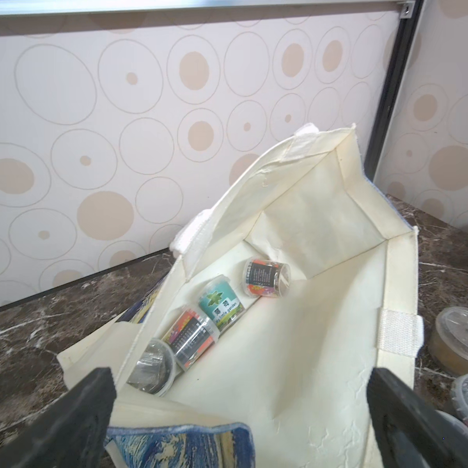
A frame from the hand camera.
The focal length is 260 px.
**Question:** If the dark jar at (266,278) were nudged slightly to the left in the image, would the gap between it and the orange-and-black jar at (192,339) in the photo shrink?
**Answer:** Yes.

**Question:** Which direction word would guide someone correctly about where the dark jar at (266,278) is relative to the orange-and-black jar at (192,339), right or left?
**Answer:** Right.

